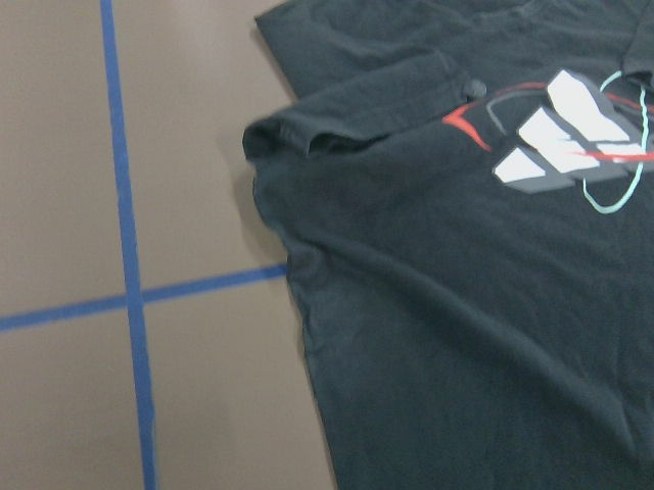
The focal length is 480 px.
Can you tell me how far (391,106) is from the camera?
39.1 centimetres

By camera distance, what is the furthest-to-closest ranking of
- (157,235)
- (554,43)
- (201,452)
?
(554,43), (157,235), (201,452)

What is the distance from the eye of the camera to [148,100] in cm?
37.6

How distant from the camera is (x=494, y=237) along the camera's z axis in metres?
0.35

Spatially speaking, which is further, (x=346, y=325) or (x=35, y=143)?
(x=35, y=143)

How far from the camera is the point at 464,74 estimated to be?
415mm

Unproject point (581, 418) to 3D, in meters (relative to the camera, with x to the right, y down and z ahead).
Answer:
(0.160, 0.108, 0.299)

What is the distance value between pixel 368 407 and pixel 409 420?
0.085ft

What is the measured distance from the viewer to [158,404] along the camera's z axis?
28.1cm

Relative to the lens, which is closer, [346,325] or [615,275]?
[346,325]

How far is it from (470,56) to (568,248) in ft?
0.64

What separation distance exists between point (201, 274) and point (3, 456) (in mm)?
149

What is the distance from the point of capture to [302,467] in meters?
0.27

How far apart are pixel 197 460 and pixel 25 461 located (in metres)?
0.09

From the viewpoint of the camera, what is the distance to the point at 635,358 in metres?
0.32

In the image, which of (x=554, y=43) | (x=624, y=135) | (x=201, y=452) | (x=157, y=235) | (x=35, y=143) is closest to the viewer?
(x=201, y=452)

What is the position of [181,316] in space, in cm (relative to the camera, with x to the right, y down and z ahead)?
(-9.4, 4.5, 30.5)

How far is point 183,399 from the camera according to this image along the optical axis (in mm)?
284

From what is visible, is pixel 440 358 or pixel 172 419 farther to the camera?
pixel 440 358

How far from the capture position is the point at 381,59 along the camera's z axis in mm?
412

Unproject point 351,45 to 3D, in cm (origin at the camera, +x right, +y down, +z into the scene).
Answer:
(2.0, -17.7, 41.5)

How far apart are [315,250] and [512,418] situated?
16.5 centimetres

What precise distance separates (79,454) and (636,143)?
1.550ft
